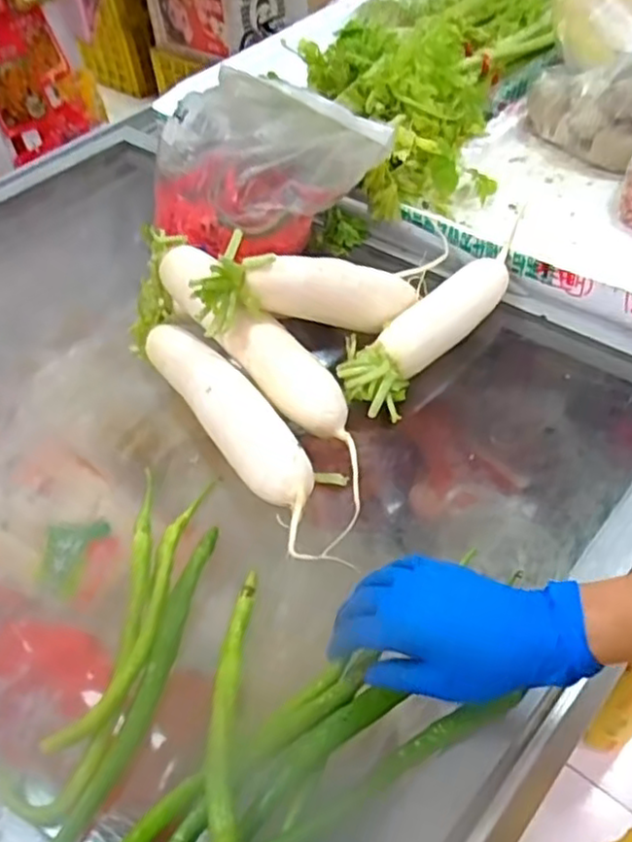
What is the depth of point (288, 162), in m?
0.689
